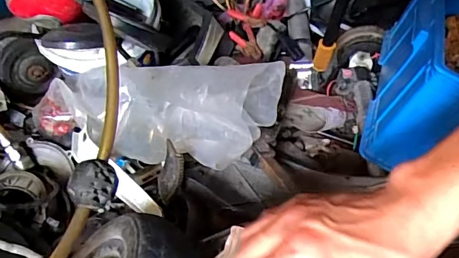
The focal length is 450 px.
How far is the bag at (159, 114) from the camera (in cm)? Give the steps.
Edges: (65, 103), (279, 97)
True size: about 27.9 cm
Size in pixels = sqrt((279 - 65)^2 + (103 - 97)^2) = 214 px
Depth = focal length * true size / size in pixels = 450 * 27.9 / 214 = 58.7 cm
